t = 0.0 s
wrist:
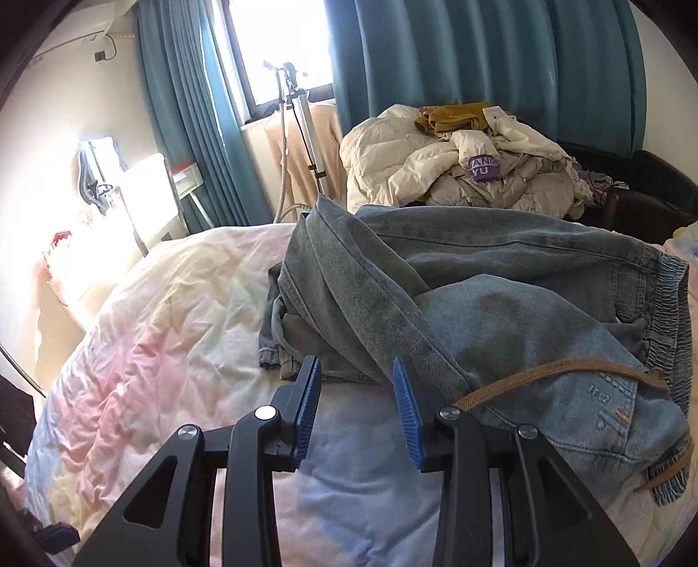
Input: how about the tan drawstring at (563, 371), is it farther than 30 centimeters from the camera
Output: no
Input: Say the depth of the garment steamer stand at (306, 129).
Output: 96.0 centimeters
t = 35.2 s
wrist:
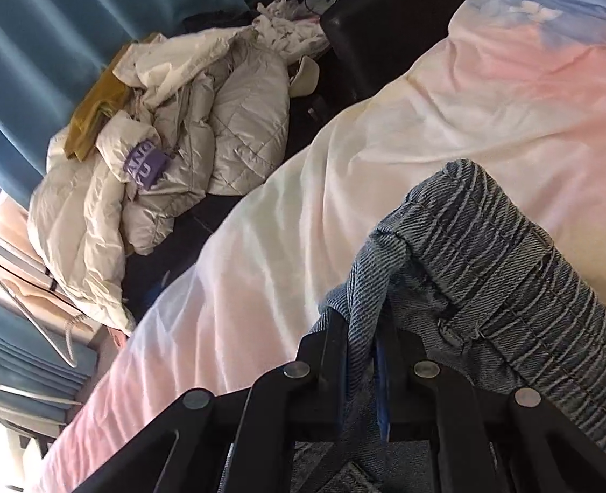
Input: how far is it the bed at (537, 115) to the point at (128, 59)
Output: 85.9 centimeters
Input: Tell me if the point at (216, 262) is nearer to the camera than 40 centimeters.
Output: yes
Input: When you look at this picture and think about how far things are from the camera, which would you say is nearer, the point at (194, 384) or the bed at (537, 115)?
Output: the bed at (537, 115)
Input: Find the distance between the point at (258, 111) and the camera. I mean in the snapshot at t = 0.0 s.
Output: 129.1 centimeters
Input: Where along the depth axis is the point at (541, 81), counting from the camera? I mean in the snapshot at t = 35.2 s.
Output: 21.3 centimeters
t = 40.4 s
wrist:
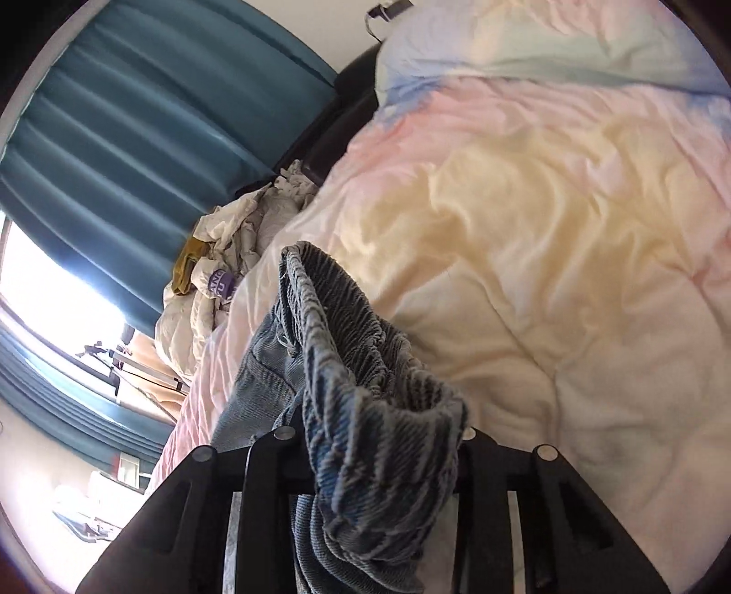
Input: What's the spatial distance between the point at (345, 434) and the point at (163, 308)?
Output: 151.7 centimeters
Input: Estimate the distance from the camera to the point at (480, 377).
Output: 16.1 centimeters
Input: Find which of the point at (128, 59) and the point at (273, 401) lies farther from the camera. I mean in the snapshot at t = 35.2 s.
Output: the point at (128, 59)
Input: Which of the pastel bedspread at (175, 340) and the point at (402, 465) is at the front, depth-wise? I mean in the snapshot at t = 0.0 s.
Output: the point at (402, 465)
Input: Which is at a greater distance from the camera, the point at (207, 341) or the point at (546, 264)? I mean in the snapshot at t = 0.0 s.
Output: the point at (207, 341)
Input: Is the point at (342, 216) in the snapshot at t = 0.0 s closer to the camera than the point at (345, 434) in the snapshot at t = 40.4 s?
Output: no
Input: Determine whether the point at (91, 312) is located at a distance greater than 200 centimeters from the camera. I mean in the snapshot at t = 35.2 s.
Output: no
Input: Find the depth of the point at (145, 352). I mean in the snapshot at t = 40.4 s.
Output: 115.6 centimeters
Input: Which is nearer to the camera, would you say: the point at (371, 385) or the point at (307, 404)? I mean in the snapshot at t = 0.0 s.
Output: the point at (307, 404)
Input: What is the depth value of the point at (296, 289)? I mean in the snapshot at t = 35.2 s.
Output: 24.9 centimeters
